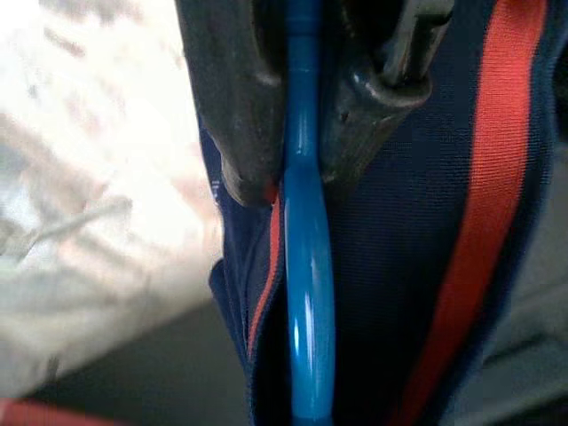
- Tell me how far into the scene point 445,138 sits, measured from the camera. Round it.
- Approximately 4 in.
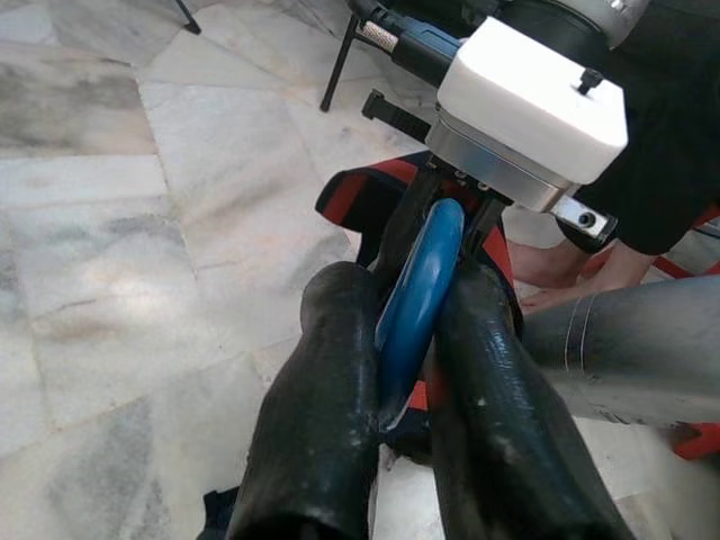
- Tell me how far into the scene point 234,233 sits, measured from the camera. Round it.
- Approximately 36 in.
